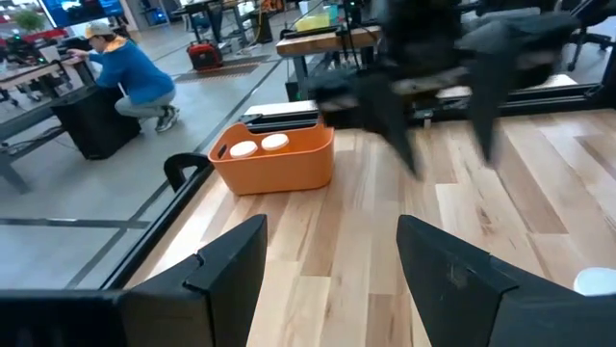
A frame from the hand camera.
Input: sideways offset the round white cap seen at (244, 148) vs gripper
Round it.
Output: left by 5 in
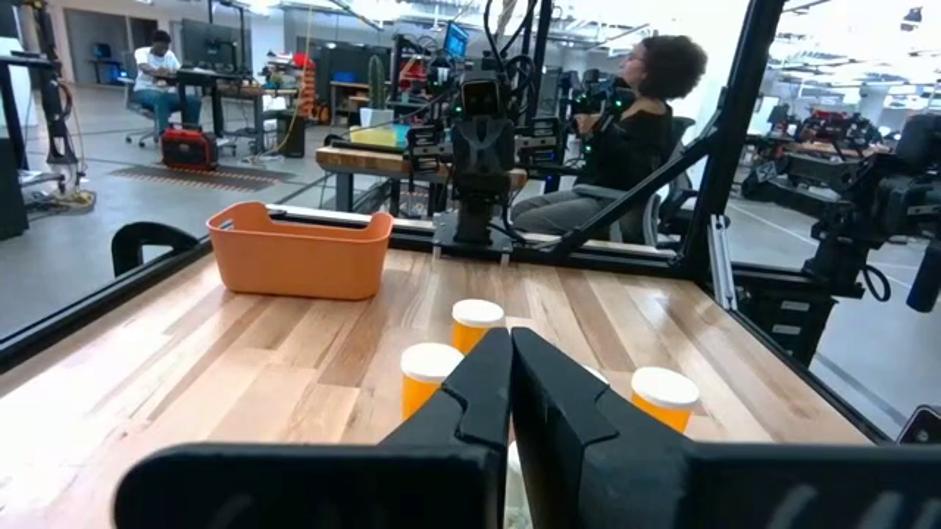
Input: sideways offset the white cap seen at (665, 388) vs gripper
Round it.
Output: right by 5 in
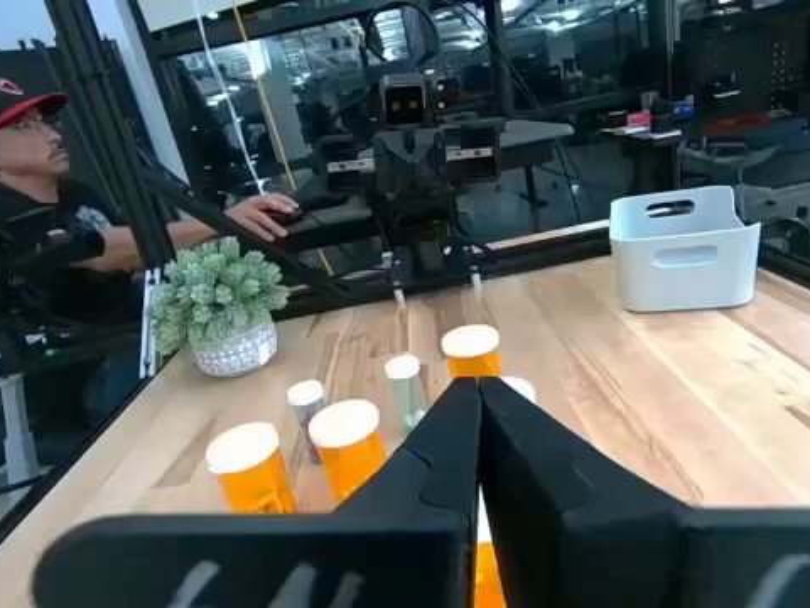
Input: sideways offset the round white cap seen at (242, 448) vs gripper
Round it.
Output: left by 5 in
